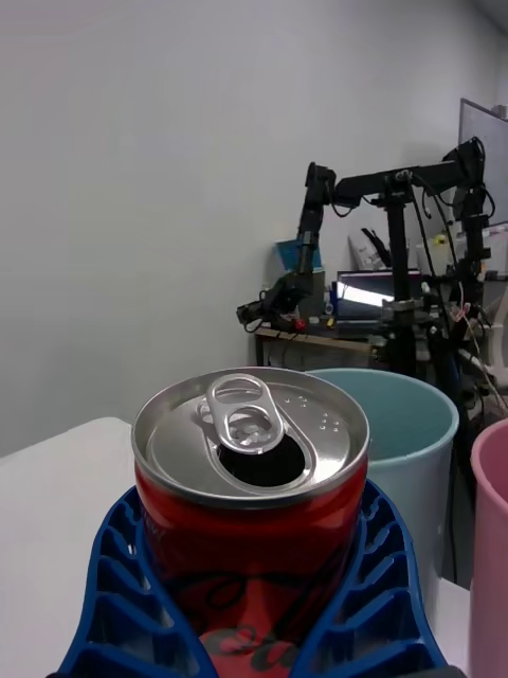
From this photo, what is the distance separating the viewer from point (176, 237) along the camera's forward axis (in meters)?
1.563

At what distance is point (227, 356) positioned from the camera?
1.831 metres

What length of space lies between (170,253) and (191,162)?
0.358 metres

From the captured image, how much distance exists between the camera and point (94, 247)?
133.5 centimetres

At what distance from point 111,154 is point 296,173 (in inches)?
39.05

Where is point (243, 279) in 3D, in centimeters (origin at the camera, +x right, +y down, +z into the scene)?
(-2.7, -28.0, 185.2)

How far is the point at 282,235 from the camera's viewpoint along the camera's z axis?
6.559 ft

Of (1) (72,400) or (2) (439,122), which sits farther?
(2) (439,122)

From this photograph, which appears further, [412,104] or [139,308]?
[412,104]

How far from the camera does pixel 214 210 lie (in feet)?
5.519

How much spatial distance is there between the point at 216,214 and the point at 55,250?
2.216 feet

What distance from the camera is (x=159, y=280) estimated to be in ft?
5.018

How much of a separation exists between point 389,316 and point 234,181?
114.1cm

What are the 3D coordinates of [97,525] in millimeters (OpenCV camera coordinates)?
(-199, 240, 540)

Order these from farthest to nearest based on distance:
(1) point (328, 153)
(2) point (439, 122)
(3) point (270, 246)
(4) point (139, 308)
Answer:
(2) point (439, 122) → (1) point (328, 153) → (3) point (270, 246) → (4) point (139, 308)

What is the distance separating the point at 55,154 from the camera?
121.3 centimetres

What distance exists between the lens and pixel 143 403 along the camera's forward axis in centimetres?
154.1
